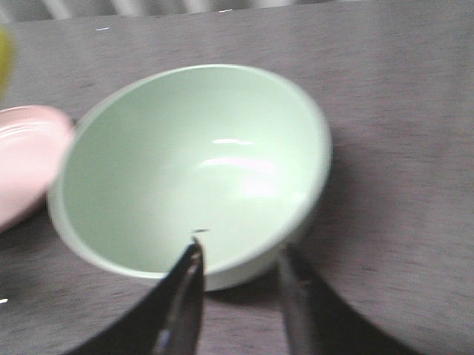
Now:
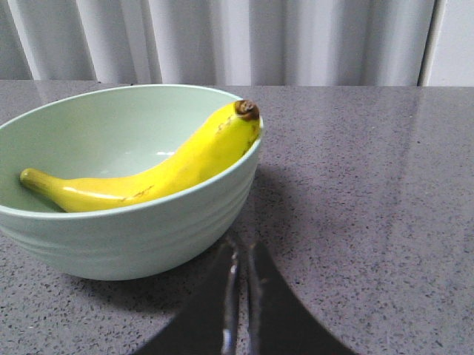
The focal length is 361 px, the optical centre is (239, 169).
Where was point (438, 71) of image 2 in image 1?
out of view
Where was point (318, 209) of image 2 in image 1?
[385, 182]
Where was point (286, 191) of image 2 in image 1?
[351, 160]
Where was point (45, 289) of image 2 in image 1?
hidden
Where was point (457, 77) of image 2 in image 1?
out of view
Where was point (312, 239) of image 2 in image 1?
[381, 220]
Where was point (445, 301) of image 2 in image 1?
out of view
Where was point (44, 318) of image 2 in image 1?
hidden
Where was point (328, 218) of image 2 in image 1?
[396, 193]
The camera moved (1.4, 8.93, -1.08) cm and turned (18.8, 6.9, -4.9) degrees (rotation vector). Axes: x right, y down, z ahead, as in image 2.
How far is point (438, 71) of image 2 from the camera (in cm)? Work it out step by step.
In image 1: out of view, so can't triangulate
Estimated depth: about 56.5 cm
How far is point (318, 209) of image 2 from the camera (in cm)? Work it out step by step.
In image 1: (385, 182)
Lens distortion: small
With the camera's turn undone = (385, 182) rotated by (-18.8, -6.9, 4.9) degrees = (338, 315)
Shift in y = 315 - 209 = 106 px
Pixels from centre = 315 - 169 = 146 px
Depth = (focal length * move down - pixels from centre * move ahead) / shift = (361 * 8.93 - 146 * (-1.08)) / 106 = (3223.73 - (-157.68)) / 106 = 3381.41 / 106 = 31.9 cm
